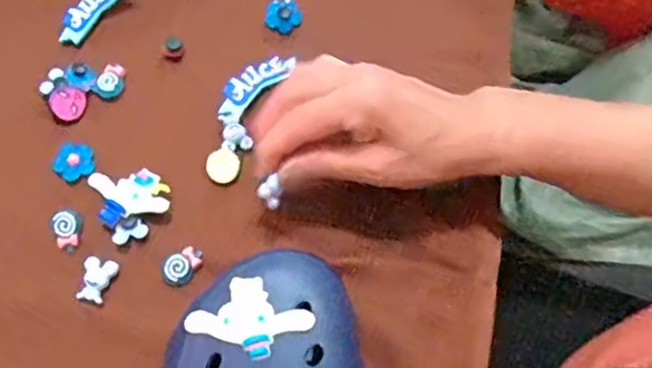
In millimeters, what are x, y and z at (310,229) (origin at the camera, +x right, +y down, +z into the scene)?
(-10, 27, 403)

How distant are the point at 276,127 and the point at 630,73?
84.0 centimetres

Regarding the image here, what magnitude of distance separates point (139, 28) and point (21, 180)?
13.1 cm

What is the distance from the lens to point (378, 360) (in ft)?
1.226

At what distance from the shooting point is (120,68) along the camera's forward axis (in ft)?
1.454

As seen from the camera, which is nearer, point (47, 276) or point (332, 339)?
point (332, 339)

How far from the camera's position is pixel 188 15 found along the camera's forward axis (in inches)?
18.19

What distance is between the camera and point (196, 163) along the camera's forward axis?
415mm

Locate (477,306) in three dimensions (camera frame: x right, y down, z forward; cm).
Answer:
(8.9, 7.2, 39.9)

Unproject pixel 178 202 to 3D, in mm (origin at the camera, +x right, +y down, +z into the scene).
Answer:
(-91, 11, 407)

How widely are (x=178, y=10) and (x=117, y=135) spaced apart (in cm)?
10.3

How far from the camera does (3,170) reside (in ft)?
1.371

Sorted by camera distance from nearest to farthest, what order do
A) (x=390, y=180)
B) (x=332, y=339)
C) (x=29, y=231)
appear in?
(x=332, y=339)
(x=390, y=180)
(x=29, y=231)

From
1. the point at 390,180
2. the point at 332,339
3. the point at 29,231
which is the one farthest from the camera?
the point at 29,231

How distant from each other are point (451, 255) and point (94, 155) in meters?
0.233

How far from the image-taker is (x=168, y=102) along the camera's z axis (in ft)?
1.433

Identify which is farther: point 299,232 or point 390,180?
point 299,232

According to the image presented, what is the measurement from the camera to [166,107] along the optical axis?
0.435 meters

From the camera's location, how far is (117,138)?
1.395 ft

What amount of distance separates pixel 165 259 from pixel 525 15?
0.830 metres

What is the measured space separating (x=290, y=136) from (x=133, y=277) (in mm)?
129

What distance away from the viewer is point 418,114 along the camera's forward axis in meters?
0.347

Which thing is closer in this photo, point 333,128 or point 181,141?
point 333,128
